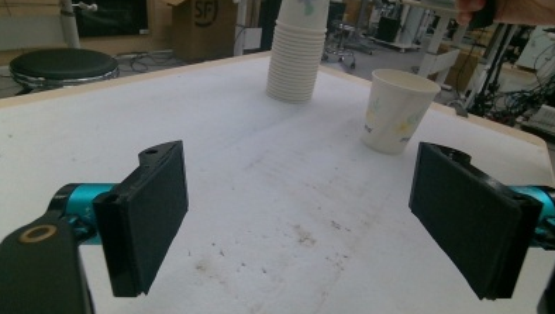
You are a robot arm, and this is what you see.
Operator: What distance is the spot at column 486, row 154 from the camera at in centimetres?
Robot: Approximately 40.9 centimetres.
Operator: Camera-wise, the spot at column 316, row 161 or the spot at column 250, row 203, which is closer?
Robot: It's the spot at column 250, row 203.
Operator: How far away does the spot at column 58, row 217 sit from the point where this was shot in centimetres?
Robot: Maybe 6.9 centimetres.
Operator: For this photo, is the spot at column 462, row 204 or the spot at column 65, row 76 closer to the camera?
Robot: The closer one is the spot at column 462, row 204.
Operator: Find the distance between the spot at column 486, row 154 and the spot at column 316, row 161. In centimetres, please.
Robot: It's about 25.5 centimetres.
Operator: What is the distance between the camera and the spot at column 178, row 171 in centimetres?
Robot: It's 9.8 centimetres away.
